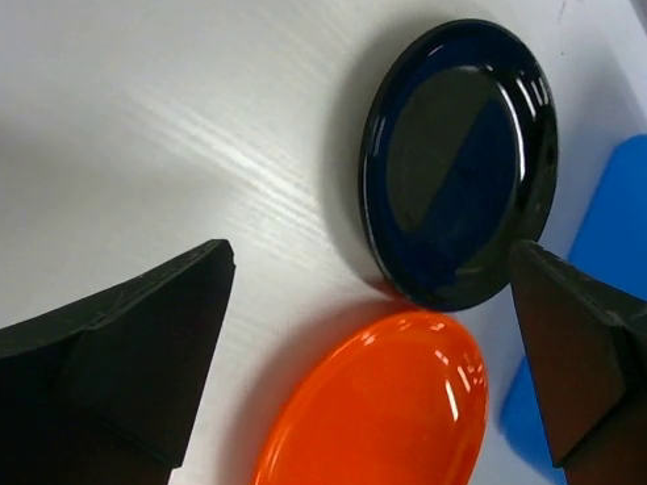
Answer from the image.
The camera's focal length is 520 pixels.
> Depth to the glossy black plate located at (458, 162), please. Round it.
About 27 centimeters.
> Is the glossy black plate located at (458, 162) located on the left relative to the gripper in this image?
No
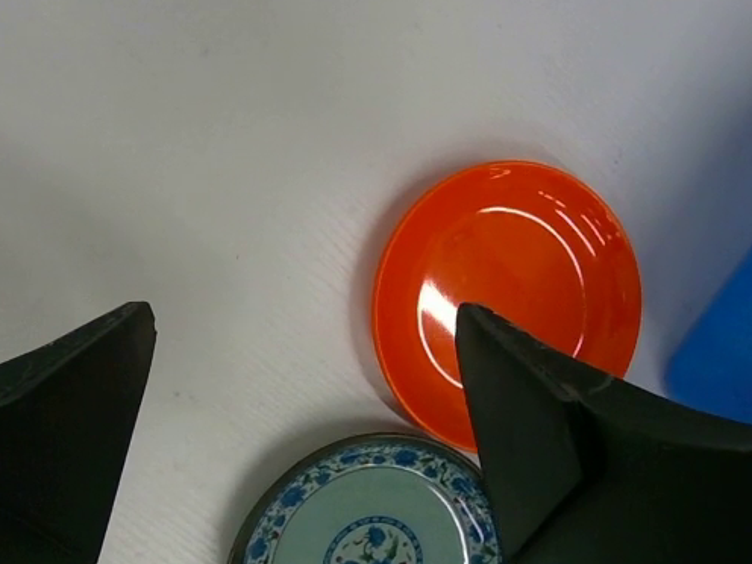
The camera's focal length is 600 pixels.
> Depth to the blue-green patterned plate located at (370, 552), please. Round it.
About 30 centimeters.
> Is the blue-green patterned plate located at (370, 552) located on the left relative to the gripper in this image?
No
